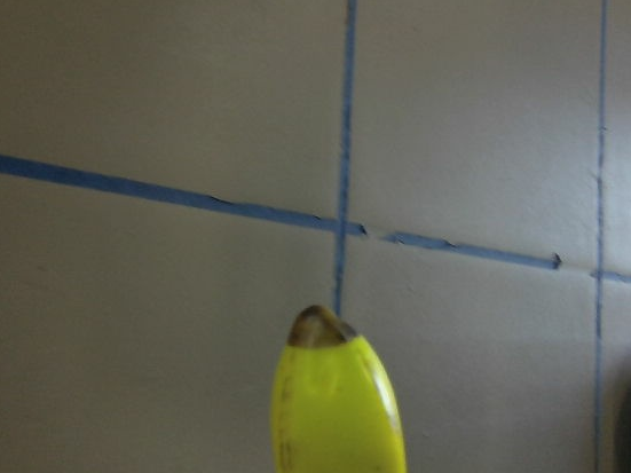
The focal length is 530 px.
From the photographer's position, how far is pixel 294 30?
0.40m

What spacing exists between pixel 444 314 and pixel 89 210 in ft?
1.05

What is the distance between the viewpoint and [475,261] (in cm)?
51.6

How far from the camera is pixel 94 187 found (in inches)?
12.40

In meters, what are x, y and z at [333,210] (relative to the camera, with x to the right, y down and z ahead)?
(0.014, -0.021, 0.418)

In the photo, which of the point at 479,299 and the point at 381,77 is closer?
the point at 381,77

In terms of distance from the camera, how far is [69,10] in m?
0.31

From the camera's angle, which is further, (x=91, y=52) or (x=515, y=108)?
(x=515, y=108)

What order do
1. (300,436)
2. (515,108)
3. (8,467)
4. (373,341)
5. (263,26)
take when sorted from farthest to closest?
(515,108)
(373,341)
(263,26)
(8,467)
(300,436)

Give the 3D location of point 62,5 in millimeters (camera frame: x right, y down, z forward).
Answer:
(-148, -136, 306)

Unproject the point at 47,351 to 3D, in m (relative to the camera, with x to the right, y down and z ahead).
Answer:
(-0.151, 0.065, 0.299)

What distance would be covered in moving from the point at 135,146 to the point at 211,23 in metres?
0.10

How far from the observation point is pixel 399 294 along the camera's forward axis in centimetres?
45.7

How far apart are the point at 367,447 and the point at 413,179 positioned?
34.0 centimetres

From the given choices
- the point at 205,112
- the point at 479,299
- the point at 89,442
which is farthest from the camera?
the point at 479,299

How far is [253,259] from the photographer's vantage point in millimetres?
376

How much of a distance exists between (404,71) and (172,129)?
0.738 ft

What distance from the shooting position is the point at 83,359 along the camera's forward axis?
30.9cm

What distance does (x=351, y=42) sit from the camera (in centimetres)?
43.3

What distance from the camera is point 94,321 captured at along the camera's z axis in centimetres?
31.4

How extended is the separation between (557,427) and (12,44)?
61.1 centimetres

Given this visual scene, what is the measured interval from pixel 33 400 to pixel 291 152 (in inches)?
9.11

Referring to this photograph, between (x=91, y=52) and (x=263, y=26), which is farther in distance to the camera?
(x=263, y=26)
